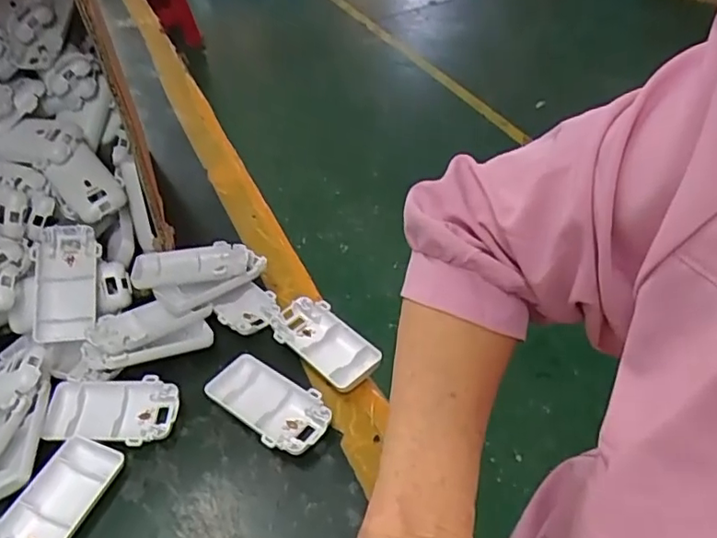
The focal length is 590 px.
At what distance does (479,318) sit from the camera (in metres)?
0.340

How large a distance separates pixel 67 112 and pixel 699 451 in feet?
1.768

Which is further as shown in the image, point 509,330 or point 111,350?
point 111,350

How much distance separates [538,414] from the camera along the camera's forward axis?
1198 mm

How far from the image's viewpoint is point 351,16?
261.0 centimetres

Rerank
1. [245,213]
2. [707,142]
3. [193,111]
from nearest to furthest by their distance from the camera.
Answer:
[707,142], [245,213], [193,111]

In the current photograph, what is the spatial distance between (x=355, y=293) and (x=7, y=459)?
3.609 feet

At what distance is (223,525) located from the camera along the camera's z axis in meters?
0.374

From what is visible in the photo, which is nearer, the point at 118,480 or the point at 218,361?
the point at 118,480

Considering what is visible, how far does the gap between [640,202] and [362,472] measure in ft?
0.807

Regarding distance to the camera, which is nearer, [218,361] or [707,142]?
[707,142]

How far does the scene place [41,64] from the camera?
50.4 cm

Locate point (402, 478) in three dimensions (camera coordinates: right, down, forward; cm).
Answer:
(2.3, 10.8, 30.2)

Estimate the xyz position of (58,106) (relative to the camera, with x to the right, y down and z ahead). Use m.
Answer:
(-0.269, -0.145, 0.526)

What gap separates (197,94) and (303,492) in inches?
23.92

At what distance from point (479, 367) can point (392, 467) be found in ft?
0.248

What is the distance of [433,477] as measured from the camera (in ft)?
0.984

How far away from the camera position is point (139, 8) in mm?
1105

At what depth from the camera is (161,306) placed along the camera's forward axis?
0.484 m

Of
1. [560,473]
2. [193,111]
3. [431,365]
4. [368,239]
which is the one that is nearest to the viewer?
[431,365]

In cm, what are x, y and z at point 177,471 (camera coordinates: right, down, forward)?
(-12.5, 13.9, 40.3)

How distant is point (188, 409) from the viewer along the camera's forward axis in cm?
44.1

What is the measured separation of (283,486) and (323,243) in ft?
3.982
